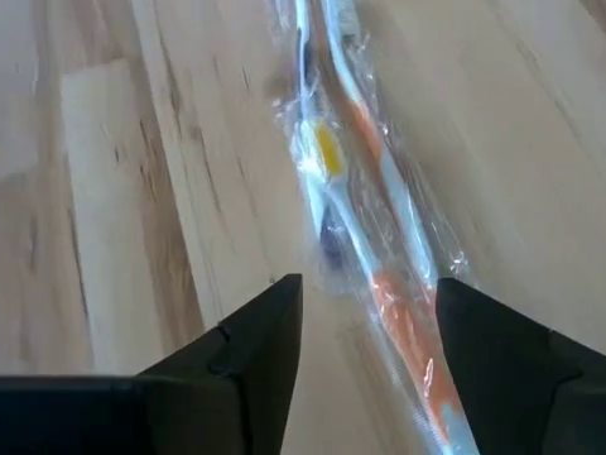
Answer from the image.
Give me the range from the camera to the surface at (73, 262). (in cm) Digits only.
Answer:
17.7
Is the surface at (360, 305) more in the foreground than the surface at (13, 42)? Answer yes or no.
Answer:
yes
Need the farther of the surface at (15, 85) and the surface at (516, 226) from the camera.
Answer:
surface at (15, 85)
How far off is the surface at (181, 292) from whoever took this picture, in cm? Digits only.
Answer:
16.7
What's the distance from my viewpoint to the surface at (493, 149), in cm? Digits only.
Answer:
17.6
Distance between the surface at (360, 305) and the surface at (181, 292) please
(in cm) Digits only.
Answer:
7.1
